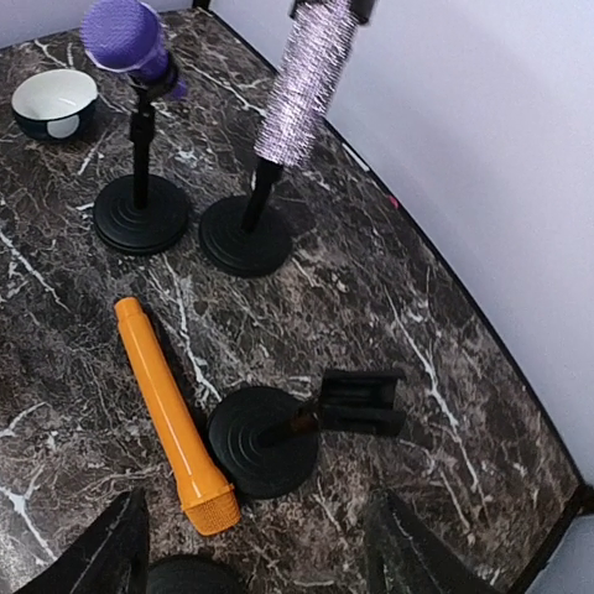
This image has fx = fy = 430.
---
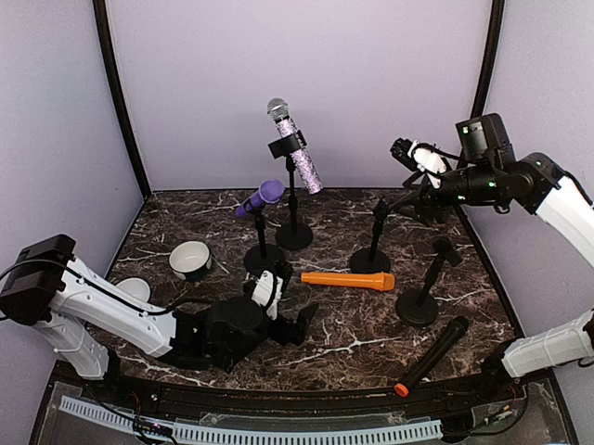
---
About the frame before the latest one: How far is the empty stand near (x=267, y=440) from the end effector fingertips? 27.5 centimeters
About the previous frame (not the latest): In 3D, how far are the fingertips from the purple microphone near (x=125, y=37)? 23.7 centimeters
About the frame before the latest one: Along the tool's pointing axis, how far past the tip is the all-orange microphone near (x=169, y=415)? 21.7 centimeters
